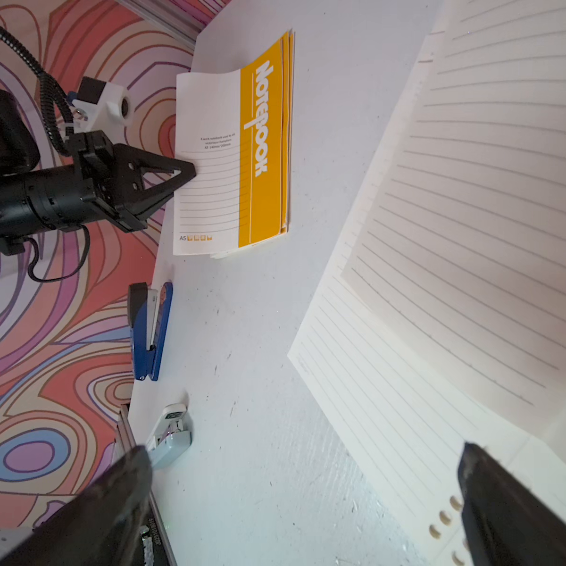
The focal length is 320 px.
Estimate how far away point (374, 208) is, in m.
0.215
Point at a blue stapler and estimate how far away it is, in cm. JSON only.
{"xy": [147, 301], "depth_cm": 50.2}
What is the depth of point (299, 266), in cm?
27.6
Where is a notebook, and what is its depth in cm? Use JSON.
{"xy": [232, 209], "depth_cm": 35.9}
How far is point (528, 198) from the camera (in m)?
0.144
